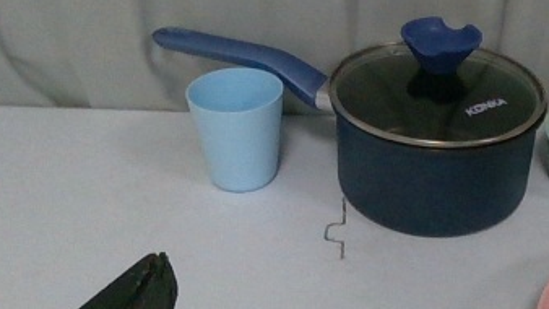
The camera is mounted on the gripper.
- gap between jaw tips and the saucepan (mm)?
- 408 mm.
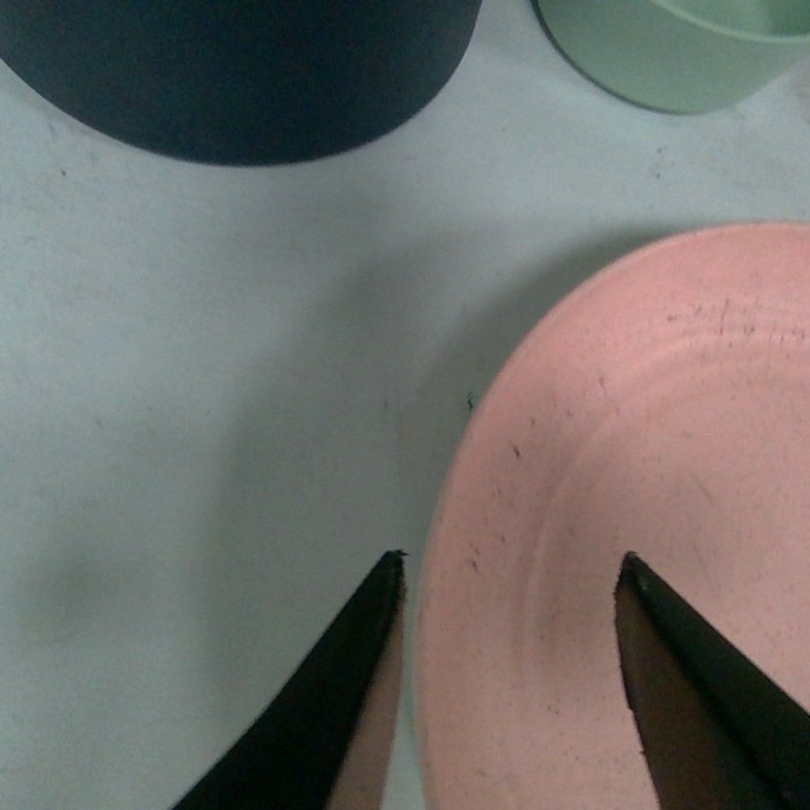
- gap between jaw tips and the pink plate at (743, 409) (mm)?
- 131 mm.
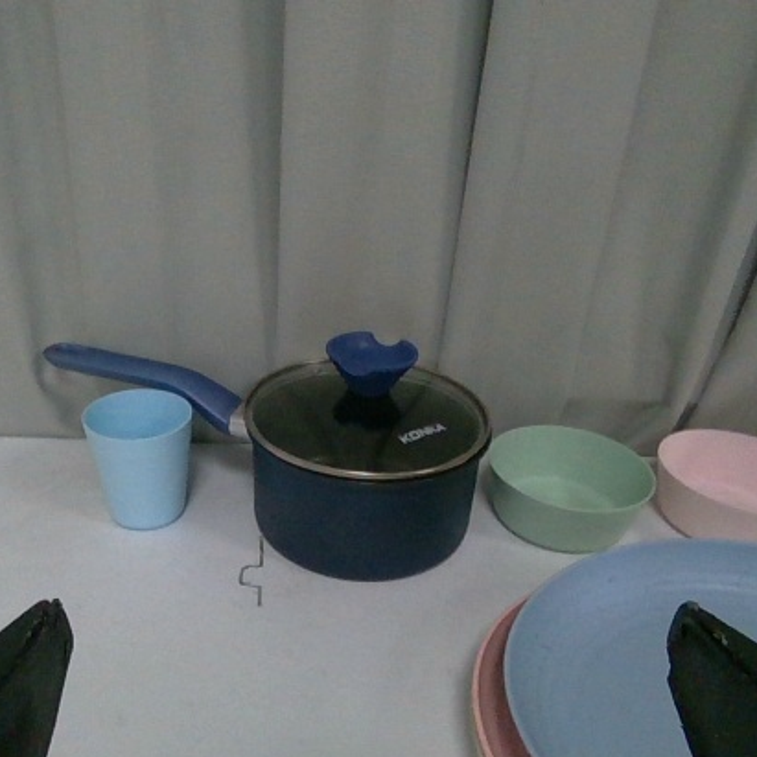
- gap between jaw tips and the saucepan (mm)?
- 352 mm.
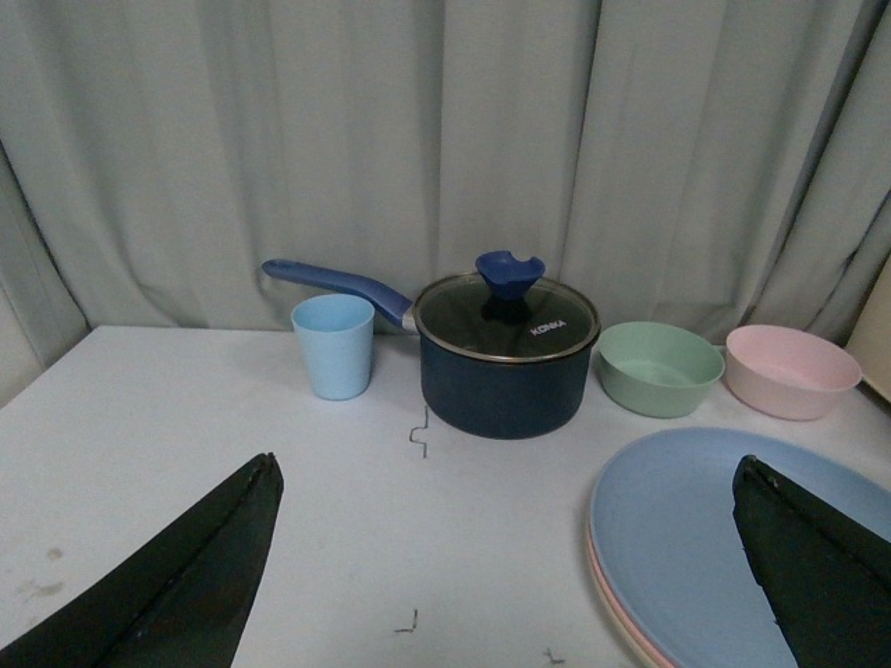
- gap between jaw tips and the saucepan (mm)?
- 352 mm.
